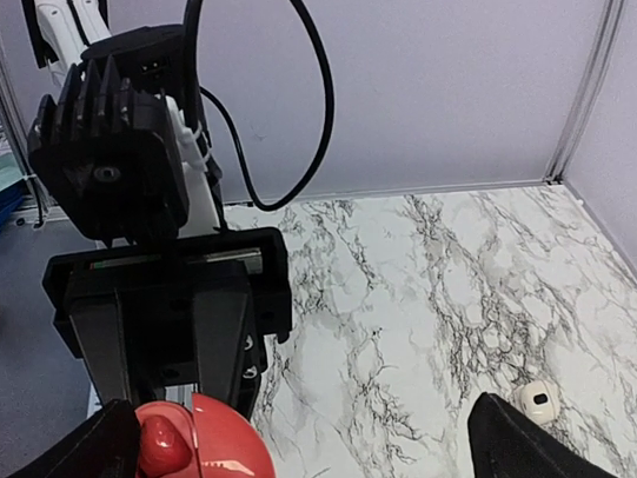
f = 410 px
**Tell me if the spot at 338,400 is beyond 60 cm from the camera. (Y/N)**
N.

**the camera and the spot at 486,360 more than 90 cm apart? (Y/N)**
N.

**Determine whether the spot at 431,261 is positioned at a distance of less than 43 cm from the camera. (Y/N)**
N.

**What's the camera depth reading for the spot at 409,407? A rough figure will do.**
~42 cm.

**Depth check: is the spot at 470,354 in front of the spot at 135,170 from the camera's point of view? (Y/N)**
N.

